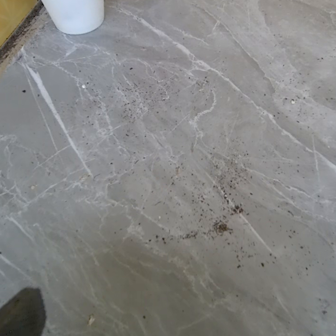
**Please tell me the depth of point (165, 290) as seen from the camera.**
Around 18.3 centimeters

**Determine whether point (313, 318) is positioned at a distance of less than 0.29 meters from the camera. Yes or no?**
Yes

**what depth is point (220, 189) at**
Around 21.3 centimeters

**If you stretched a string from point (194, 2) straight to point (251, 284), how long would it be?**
Around 27.9 centimeters

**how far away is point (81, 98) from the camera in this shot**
Around 26.4 centimeters

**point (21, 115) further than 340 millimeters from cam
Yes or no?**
No

